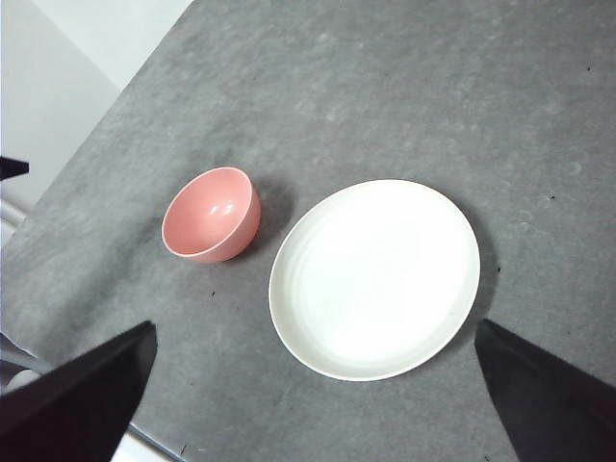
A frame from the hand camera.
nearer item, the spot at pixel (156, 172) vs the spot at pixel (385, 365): spot at pixel (385, 365)
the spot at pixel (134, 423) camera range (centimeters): 44.8
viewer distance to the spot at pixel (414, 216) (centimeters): 42.7
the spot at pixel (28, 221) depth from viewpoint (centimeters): 76.7
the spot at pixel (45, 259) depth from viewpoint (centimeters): 67.9
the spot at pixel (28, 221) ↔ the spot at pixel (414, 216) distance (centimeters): 69.2
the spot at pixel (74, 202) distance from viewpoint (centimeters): 73.5
